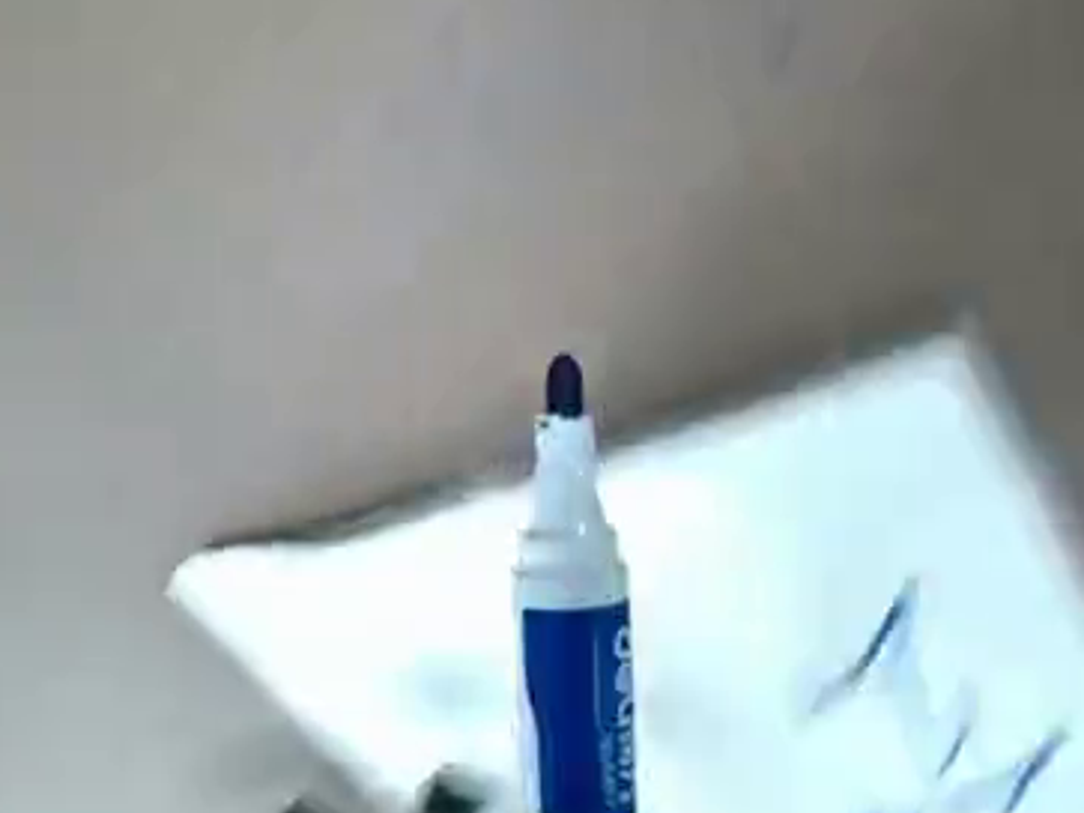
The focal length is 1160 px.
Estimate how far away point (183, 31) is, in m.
0.249
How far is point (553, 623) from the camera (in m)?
0.135
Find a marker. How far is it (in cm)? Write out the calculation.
Location: (571, 578)
Endpoints: (521, 635), (629, 631)
Span in pixels = √((629 − 521)² + (635 − 631)²) = 108 px
Actual span ≈ 1.3 cm
Depth = focal length × actual span ÷ span in pixels = 1160 × 1.3 ÷ 108 = 14.0 cm
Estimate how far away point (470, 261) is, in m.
0.262
